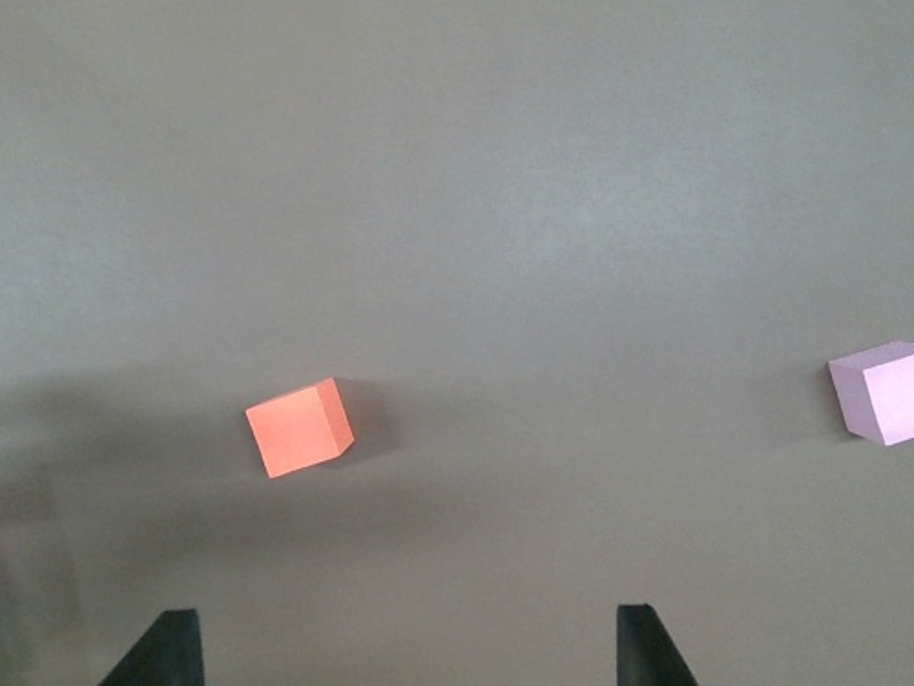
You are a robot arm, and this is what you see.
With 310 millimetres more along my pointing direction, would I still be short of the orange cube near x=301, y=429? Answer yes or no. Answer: Yes.
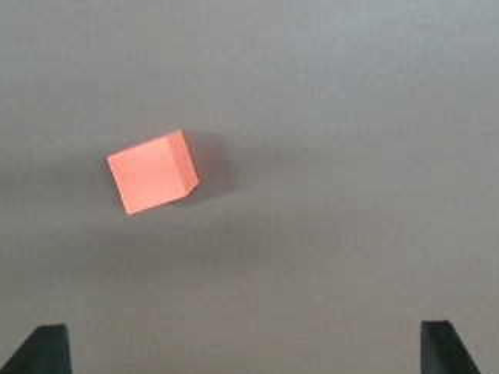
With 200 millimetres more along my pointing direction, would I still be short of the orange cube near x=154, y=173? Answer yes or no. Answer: Yes.
